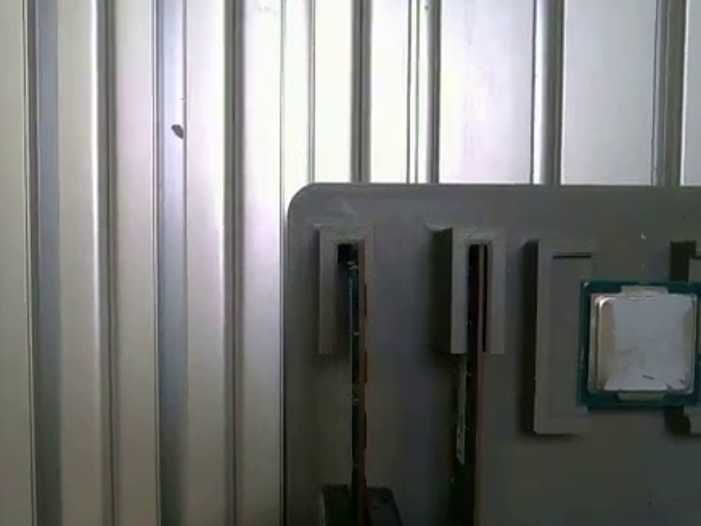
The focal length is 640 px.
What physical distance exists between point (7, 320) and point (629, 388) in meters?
0.19

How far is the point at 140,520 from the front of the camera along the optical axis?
0.19 metres

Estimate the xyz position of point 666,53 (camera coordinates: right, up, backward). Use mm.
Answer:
(98, 65, -209)

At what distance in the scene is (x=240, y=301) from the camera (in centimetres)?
19.6

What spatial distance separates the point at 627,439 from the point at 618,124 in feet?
0.32

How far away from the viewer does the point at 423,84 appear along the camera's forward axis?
0.20 meters

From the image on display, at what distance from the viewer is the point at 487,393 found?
19.3 cm

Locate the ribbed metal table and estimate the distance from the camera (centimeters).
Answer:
(36, 319), 19.0 centimeters

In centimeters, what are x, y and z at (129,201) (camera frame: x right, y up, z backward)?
(-6.8, 1.9, -19.4)

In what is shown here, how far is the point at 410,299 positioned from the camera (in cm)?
19.1

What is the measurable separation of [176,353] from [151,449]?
0.03m

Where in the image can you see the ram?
(357, 385)

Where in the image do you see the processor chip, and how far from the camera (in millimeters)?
(642, 340), 187 millimeters

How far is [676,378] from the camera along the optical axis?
0.19m

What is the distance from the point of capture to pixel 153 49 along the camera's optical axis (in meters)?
0.20

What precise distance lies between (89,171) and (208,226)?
4.0cm

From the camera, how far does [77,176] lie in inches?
7.57
